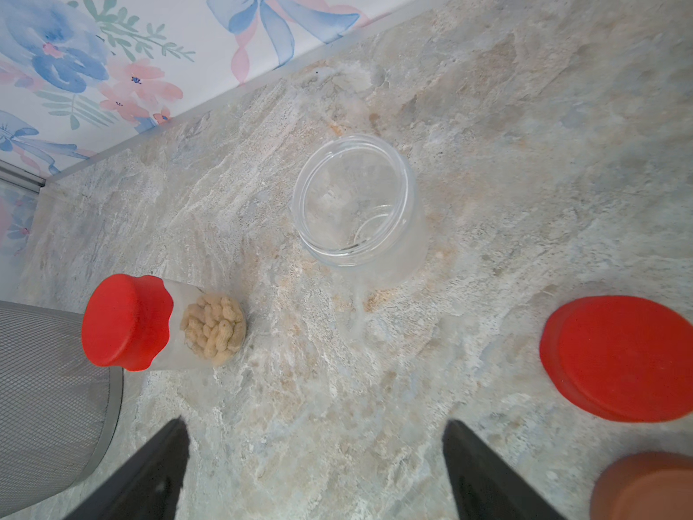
Measured at the fingertips, my distance to the loose red lid is 189 mm.
